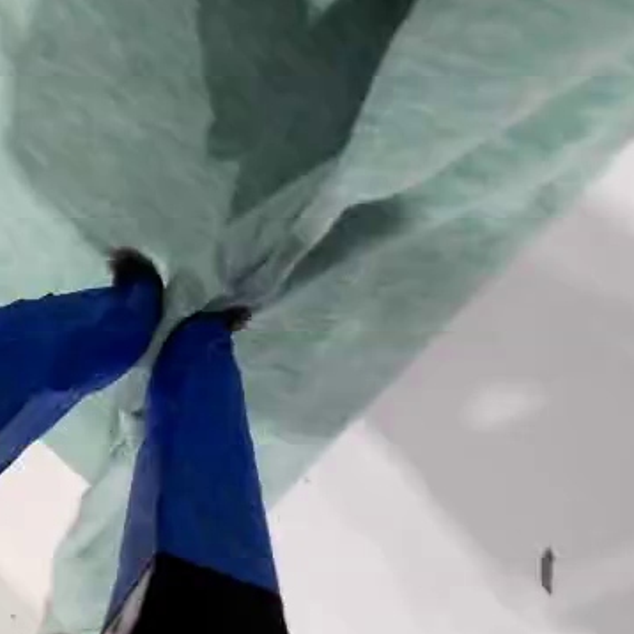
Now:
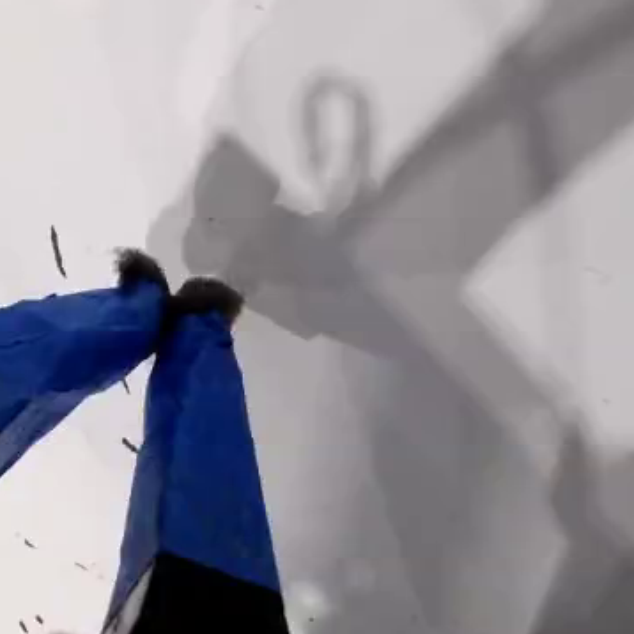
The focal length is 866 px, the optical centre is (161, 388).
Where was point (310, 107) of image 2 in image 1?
out of view
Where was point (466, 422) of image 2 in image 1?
out of view
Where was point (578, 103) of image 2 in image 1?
out of view
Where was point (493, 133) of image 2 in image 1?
out of view
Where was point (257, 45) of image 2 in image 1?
out of view
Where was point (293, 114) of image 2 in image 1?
out of view
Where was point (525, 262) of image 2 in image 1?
out of view
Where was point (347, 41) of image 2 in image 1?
out of view
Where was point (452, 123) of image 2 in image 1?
out of view
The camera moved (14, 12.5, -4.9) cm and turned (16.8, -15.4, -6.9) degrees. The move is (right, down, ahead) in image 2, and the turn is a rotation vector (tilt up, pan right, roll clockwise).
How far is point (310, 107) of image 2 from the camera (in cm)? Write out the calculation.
In image 1: out of view, so can't triangulate
Depth by eye ~ 15.8 cm
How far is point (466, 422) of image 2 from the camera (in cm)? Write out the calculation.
In image 1: out of view, so can't triangulate
Depth by eye ~ 15.5 cm
